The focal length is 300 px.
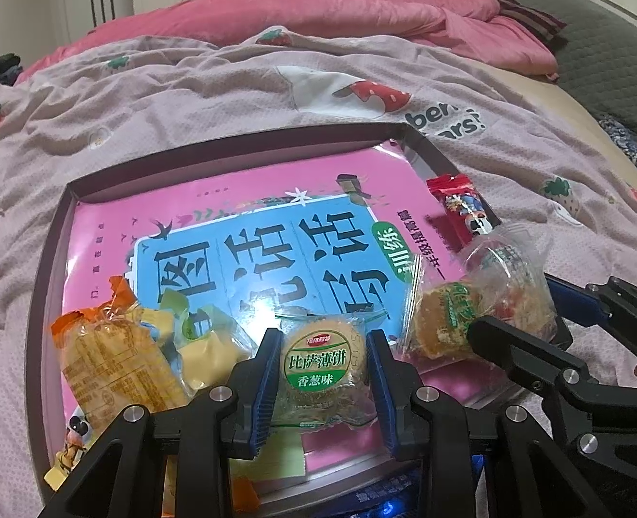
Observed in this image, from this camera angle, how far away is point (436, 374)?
14.4 centimetres

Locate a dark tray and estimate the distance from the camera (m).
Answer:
(238, 143), 0.215 m

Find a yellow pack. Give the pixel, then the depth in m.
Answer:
[199, 345], 0.114 m

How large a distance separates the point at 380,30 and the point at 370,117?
51.1 centimetres

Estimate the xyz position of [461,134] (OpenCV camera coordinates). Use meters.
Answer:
(0.152, -0.134, 0.273)

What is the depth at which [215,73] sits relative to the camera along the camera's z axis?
29.1cm

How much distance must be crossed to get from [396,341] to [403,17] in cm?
83.6

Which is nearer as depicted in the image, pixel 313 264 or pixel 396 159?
pixel 313 264

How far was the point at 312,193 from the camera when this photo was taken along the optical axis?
0.22 m

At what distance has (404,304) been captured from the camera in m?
0.17

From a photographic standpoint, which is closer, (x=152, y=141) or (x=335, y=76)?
(x=152, y=141)

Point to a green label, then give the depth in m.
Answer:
[319, 365], 0.102 m

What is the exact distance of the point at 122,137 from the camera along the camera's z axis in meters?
0.24

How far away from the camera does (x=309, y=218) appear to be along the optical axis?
0.663 feet

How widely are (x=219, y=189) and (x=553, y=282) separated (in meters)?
0.23

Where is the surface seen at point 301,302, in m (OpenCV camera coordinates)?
(-0.009, 0.024, 0.165)

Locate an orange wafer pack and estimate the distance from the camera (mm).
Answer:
(112,365), 83 mm

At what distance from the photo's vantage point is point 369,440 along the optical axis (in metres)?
0.12

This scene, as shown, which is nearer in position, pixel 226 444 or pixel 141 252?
pixel 226 444

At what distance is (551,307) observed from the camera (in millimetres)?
110

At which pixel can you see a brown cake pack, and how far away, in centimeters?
(435, 326), 13.2 centimeters

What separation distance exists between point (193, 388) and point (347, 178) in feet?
0.61
